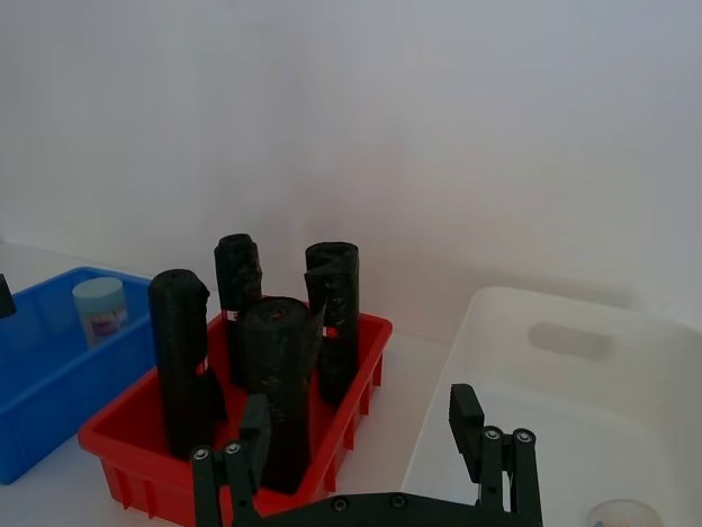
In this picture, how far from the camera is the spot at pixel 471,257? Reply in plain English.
507 millimeters from the camera.

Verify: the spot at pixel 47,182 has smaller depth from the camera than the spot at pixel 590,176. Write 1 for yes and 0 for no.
0

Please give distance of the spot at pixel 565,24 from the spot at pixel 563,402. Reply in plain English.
It's about 358 millimeters.

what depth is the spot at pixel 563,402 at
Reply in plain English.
It's 444 millimeters away.

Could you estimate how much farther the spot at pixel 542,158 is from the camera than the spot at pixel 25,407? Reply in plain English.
Just about 98 millimeters.

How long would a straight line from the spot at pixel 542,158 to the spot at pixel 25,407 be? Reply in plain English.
Roughly 508 millimeters.

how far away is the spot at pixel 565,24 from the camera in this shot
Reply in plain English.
395 millimeters, roughly.

